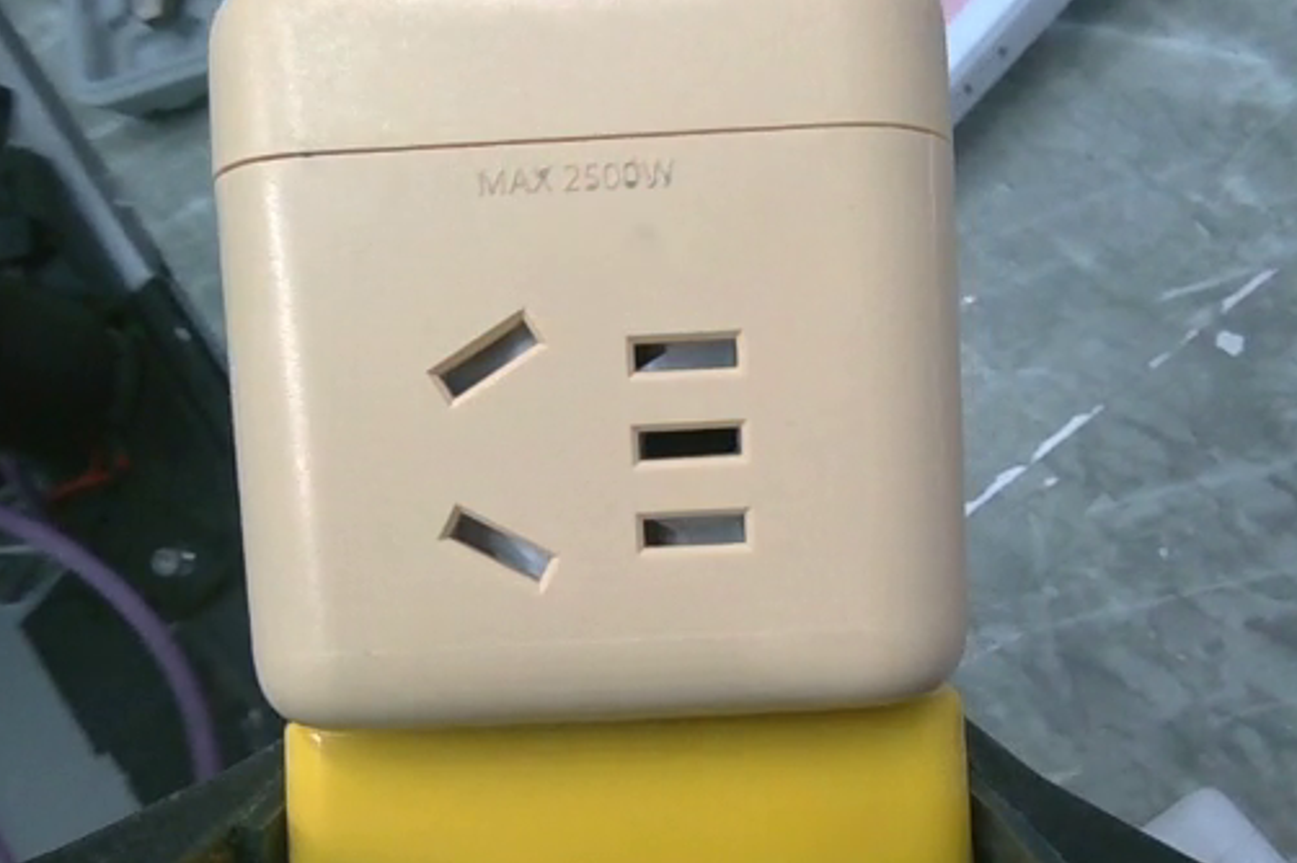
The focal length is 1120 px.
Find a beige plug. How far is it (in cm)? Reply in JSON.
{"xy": [580, 156], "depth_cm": 7.9}
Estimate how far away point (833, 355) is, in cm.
8.1
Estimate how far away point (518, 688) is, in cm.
8.3
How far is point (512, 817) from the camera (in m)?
0.089
